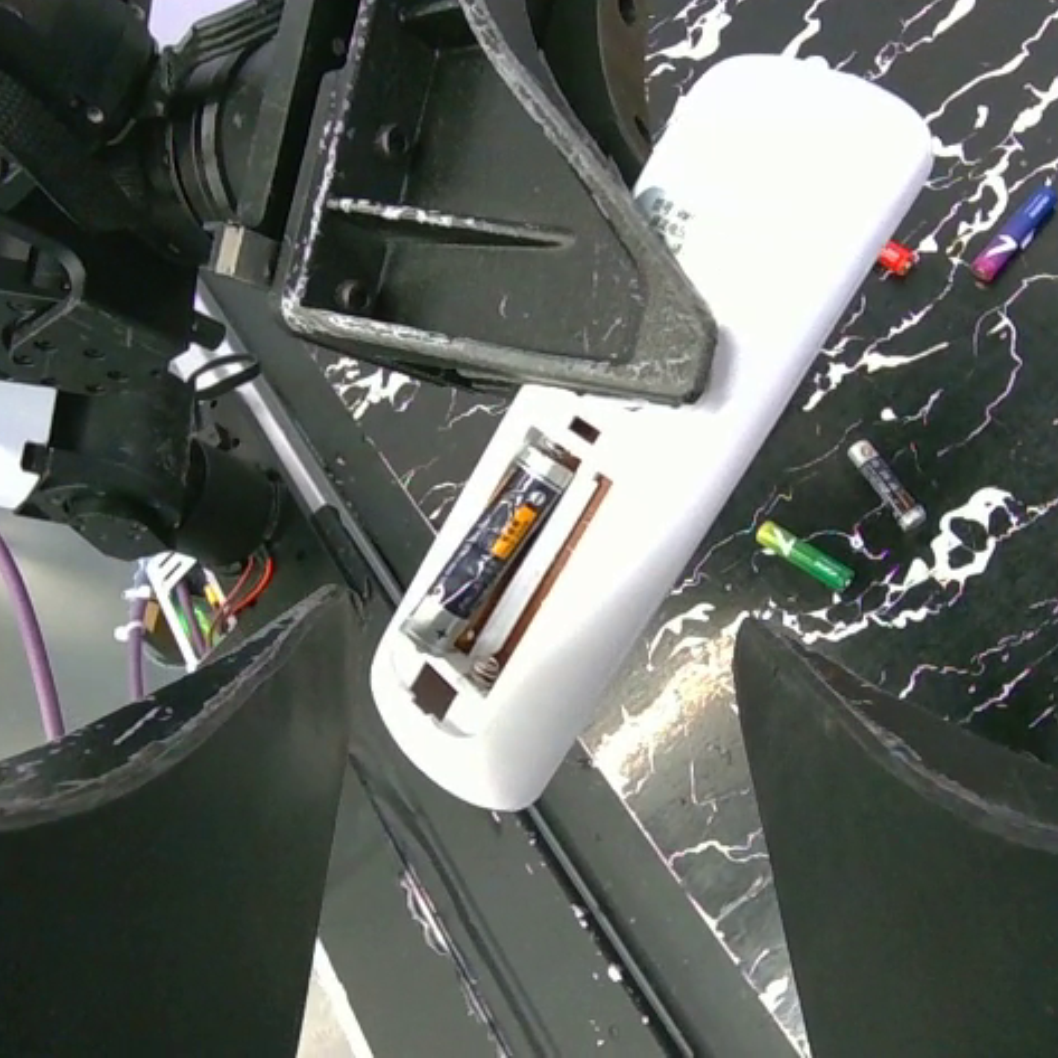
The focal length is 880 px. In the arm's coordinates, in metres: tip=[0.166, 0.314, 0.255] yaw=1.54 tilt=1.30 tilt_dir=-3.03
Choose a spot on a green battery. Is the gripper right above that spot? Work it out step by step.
Green battery: at (788, 544)
Spot straight below the gripper: (547, 648)
Gap right in the image ~ 0.002 m
Gap up in the image ~ 0.095 m
Image right, in the arm's axes = (cos(yaw), sin(yaw)) = (cos(1.54), sin(1.54)) = (0.031, 1.000)
Image up, in the arm's axes = (-sin(yaw), cos(yaw)) = (-1.000, 0.031)
Move = gap right * image right + gap up * image up = 0.002 * (0.031, 1.000) + 0.095 * (-1.000, 0.031) = (-0.095, 0.005) m
Goal = tip + move = (0.166, 0.314) + (-0.095, 0.005) = (0.071, 0.319) m
Length of the move = sqrt((-0.095)**2 + 0.005**2) = 0.095 m
Lined up (within 0.02 m)? 0.095 >= 0.02, so no
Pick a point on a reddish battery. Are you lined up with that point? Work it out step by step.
Reddish battery: at (902, 265)
Spot straight below the gripper: (547, 648)
Gap right in the image ~ 0.066 m
Gap up in the image ~ 0.216 m
Image right, in the arm's axes = (cos(yaw), sin(yaw)) = (cos(1.54), sin(1.54)) = (0.031, 1.000)
Image up, in the arm's axes = (-sin(yaw), cos(yaw)) = (-1.000, 0.031)
Move = gap right * image right + gap up * image up = 0.066 * (0.031, 1.000) + 0.216 * (-1.000, 0.031) = (-0.214, 0.073) m
Goal = tip + move = (0.166, 0.314) + (-0.214, 0.073) = (-0.048, 0.387) m
Length of the move = sqrt((-0.214)**2 + 0.073**2) = 0.226 m
Lined up (within 0.02 m)? 0.226 >= 0.02, so no
